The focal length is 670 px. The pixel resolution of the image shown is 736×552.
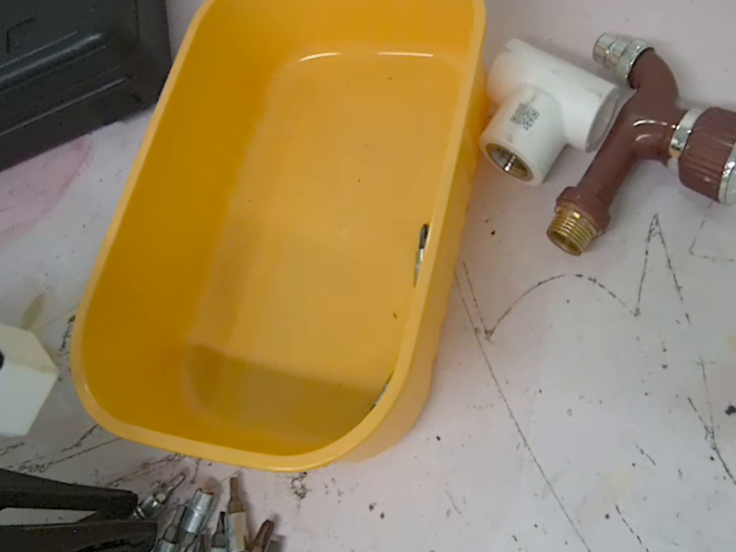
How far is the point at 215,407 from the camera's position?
36.2 cm

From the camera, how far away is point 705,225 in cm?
30.1

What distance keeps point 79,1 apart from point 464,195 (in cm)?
25.5

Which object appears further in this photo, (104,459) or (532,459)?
(104,459)

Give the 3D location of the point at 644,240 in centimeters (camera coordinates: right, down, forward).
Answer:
(13.6, -1.7, 31.0)

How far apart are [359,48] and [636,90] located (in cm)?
16.7

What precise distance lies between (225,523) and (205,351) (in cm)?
8.6

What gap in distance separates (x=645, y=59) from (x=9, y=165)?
40.1 centimetres

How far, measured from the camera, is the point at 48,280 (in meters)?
0.440

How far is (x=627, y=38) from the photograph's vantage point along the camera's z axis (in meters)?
0.351

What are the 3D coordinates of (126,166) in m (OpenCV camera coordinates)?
(-0.146, -0.065, 0.451)

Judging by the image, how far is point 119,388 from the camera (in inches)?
13.02

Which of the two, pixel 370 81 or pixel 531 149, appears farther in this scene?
pixel 370 81

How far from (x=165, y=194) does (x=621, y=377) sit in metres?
0.242

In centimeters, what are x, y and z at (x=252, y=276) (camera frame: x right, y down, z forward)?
(-6.0, 0.0, 38.3)

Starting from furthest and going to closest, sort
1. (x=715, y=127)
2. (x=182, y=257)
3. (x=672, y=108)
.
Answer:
(x=182, y=257) → (x=672, y=108) → (x=715, y=127)

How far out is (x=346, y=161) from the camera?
38.7 cm

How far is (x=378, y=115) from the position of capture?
389 millimetres

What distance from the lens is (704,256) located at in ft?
0.973

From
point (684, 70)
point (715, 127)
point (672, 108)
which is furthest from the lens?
point (684, 70)

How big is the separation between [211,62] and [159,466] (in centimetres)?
20.0

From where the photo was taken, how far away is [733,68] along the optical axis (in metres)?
0.323
